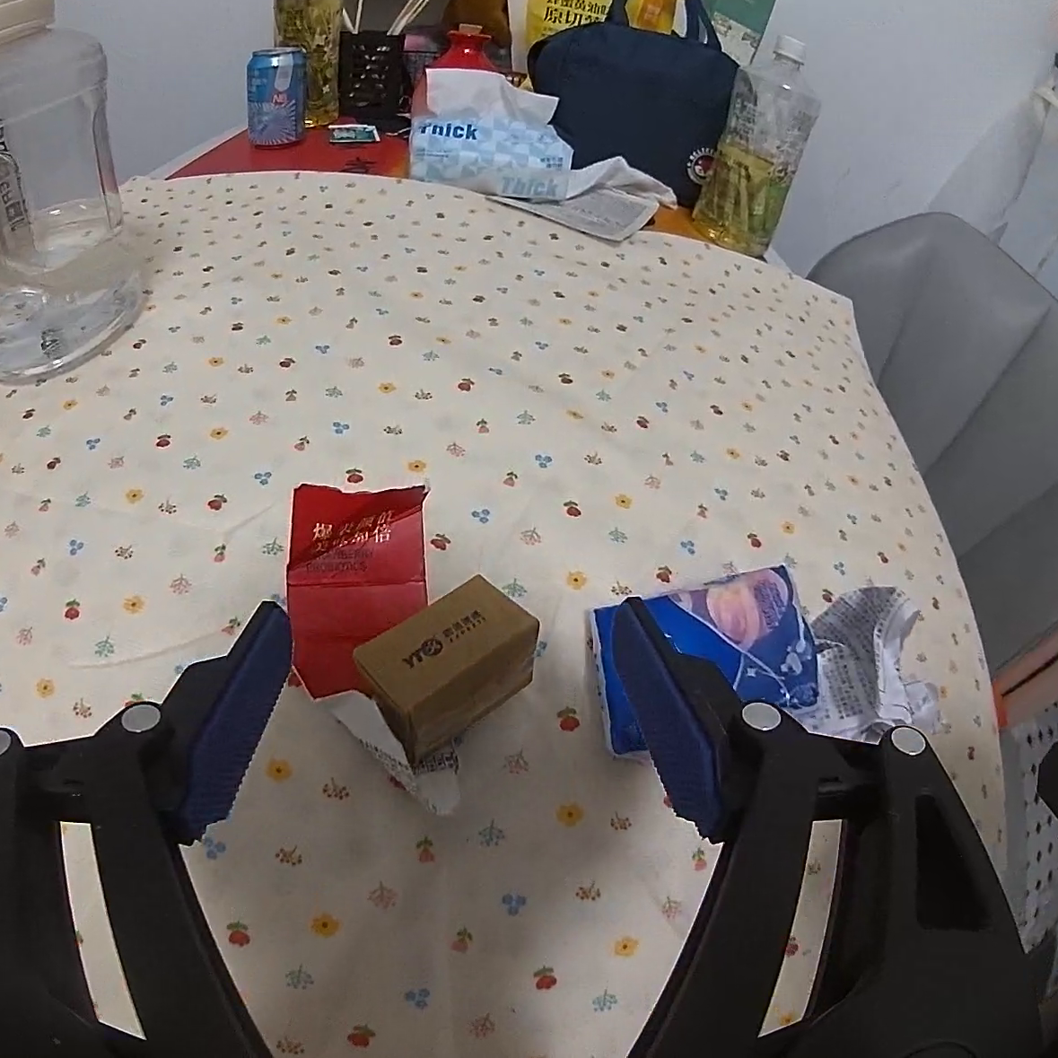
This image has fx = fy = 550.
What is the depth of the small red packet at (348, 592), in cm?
18.5
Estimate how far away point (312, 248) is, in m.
0.343
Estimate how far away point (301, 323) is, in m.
0.286
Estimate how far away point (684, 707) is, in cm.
7.6
